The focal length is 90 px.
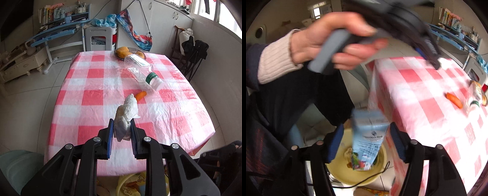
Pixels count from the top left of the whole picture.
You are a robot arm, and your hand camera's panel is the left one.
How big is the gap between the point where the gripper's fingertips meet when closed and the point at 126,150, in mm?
73

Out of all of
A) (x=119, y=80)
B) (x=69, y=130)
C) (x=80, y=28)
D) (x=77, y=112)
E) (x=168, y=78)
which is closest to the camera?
(x=69, y=130)

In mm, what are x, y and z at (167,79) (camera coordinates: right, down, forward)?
(178, -70, 320)

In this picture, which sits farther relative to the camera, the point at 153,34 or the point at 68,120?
the point at 153,34

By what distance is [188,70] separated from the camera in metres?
1.051

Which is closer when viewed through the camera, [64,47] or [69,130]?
[69,130]

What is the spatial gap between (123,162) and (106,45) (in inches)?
46.07

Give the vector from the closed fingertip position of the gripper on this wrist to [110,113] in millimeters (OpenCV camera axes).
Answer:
(-23, 2, 79)

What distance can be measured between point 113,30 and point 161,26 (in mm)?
686

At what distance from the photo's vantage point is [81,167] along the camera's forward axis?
45mm

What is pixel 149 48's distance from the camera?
1122mm

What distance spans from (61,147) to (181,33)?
162.1 cm

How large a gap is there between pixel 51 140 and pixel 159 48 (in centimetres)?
154.7

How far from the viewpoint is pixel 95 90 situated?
0.252 metres

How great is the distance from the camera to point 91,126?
18.4cm

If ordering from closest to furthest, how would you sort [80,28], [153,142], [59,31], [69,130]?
[153,142] < [69,130] < [59,31] < [80,28]

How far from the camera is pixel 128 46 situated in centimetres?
113.1

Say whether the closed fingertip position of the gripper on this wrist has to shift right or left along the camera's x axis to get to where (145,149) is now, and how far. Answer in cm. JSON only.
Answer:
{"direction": "right", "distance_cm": 2.1}

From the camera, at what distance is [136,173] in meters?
0.137

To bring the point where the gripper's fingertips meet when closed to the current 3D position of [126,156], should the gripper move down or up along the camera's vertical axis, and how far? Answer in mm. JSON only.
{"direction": "down", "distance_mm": 75}

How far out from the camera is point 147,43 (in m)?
1.067

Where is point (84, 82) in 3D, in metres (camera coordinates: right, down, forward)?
(-0.111, -0.049, 0.270)

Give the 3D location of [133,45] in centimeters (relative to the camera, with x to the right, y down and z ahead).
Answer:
(17.5, -72.3, 112.3)

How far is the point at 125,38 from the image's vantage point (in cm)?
103.0

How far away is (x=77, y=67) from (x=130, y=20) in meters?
0.972

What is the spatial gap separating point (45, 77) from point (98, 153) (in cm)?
130.3

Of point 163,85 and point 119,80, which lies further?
point 119,80
